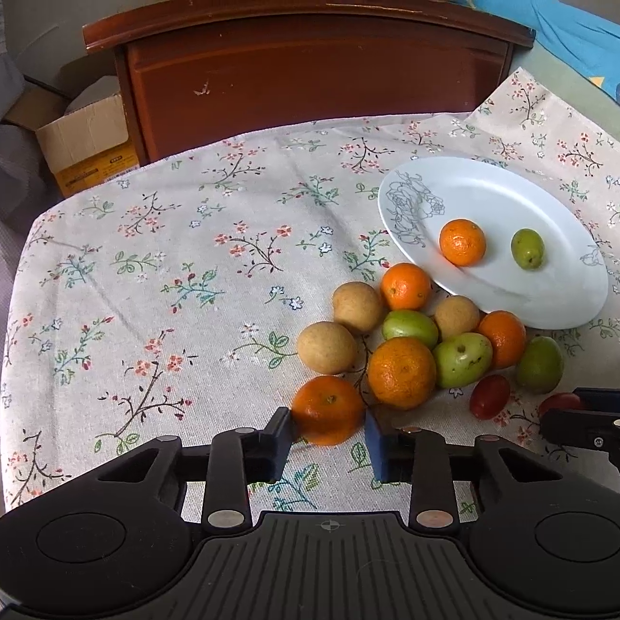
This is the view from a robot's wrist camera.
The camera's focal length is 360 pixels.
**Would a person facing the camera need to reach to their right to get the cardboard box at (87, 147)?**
Yes.

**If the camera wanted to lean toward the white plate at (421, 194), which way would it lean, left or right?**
Right.

